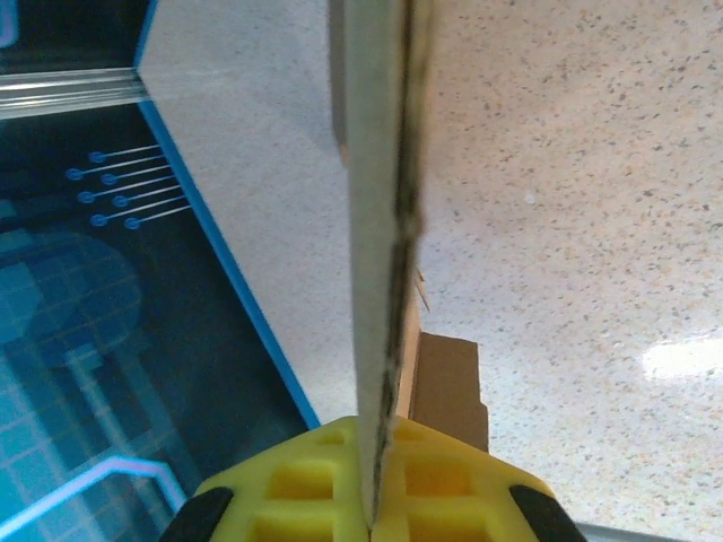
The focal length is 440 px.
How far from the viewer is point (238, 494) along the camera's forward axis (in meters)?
0.062

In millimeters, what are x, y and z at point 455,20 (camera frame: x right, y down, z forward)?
(63, -175, 300)

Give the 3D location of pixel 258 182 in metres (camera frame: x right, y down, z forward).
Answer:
(-0.129, -0.114, 0.542)

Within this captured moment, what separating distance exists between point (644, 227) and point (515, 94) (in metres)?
0.118

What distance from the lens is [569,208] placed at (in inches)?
11.63

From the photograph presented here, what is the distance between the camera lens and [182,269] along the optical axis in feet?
2.231

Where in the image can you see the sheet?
(379, 203)

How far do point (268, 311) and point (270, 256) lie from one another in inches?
3.99

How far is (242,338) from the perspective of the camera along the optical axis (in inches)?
27.81

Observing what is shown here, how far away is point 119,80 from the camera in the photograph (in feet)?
2.212

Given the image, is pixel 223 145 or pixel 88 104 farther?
pixel 88 104

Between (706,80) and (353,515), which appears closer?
(353,515)

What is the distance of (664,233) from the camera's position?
0.262m

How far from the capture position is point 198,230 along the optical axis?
2.334 ft

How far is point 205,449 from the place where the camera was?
62.9cm

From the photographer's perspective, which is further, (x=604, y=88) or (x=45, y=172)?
(x=45, y=172)

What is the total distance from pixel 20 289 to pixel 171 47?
0.364m

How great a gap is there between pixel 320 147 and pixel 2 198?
446mm
